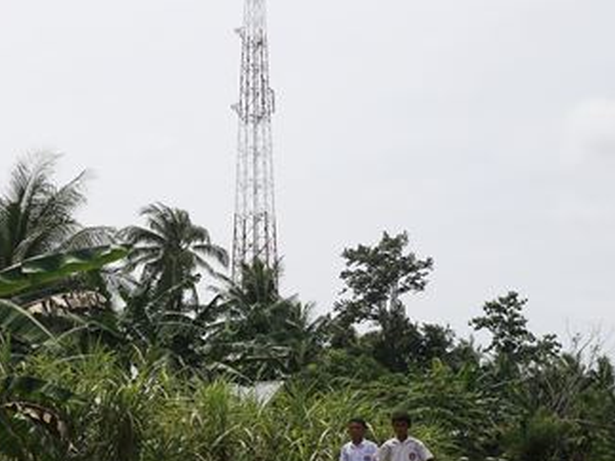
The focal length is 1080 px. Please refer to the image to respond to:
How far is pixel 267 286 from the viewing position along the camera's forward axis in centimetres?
4580

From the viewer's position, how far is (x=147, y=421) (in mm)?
15633

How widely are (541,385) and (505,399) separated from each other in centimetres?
331

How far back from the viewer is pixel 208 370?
28.5 m

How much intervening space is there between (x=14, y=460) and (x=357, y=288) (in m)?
43.5

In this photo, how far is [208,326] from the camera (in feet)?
110

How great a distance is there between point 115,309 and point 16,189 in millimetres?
4633

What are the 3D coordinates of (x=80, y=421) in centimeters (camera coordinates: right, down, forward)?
(-312, 264, 1480)

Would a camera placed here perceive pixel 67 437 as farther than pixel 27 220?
No

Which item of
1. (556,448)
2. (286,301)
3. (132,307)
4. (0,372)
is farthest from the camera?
(286,301)

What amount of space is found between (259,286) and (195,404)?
2809 centimetres

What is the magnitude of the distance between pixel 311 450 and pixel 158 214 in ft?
82.2

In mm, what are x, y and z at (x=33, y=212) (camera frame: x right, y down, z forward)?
(-8039, -528, 31594)

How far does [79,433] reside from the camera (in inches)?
582

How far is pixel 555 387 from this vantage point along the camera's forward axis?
43.6 metres

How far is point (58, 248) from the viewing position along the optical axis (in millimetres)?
31186

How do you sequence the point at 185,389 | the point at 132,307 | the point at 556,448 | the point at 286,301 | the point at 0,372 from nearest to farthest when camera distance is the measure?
the point at 0,372 → the point at 185,389 → the point at 132,307 → the point at 556,448 → the point at 286,301

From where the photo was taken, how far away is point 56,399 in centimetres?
1319

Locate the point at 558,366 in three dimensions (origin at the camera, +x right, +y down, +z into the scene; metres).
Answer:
(10.28, 5.58, 44.56)

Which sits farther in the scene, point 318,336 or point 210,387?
point 318,336

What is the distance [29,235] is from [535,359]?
969 inches

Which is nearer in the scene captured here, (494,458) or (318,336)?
(494,458)

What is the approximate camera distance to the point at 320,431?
20183mm
